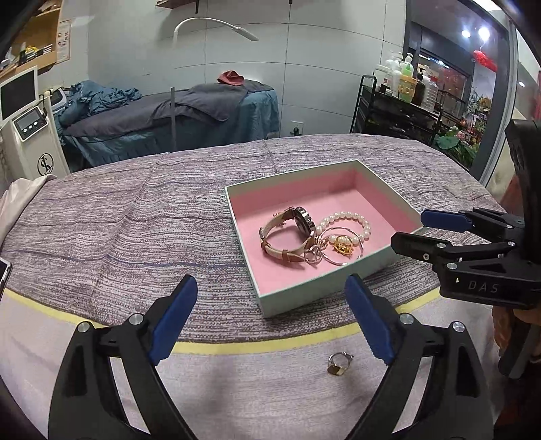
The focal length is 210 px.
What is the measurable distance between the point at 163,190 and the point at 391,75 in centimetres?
100.6

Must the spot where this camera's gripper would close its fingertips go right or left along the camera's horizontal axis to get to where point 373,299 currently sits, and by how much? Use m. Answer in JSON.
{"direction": "right", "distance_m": 0.049}

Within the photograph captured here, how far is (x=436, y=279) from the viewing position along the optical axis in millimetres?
179

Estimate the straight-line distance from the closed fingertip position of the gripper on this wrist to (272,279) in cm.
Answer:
7.8

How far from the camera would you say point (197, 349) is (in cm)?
14.4

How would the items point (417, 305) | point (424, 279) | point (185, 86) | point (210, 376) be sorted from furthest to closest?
point (185, 86), point (424, 279), point (417, 305), point (210, 376)

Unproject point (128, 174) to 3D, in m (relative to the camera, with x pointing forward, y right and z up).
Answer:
(0.343, -0.284, 0.089)

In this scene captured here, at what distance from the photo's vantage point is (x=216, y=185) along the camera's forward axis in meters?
0.318

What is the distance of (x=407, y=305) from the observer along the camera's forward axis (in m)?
0.166

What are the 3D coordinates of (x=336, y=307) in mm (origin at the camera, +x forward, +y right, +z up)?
(177, 63, -84)

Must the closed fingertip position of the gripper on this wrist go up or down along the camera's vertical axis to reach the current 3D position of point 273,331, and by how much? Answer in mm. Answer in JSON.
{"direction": "down", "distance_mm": 64}

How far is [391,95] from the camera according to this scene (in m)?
0.664

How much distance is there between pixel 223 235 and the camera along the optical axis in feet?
0.811

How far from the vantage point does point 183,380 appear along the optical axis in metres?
0.120

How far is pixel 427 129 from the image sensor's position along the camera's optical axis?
2.188 feet

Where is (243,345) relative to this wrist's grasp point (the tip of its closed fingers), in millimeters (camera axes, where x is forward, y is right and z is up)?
(21, -22, -73)

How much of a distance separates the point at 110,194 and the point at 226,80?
717 mm

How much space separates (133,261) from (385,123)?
3.178ft

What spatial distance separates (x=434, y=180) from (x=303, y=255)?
1.127 ft

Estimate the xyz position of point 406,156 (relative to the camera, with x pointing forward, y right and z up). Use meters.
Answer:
(0.395, 0.320, 0.146)

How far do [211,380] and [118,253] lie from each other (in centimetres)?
17.9

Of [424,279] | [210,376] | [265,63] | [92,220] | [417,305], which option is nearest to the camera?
[210,376]

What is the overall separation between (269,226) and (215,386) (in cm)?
17.6

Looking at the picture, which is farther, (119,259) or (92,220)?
(92,220)

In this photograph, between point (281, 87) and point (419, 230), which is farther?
point (281, 87)

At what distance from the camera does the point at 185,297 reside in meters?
0.095

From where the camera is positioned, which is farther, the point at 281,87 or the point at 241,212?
the point at 281,87
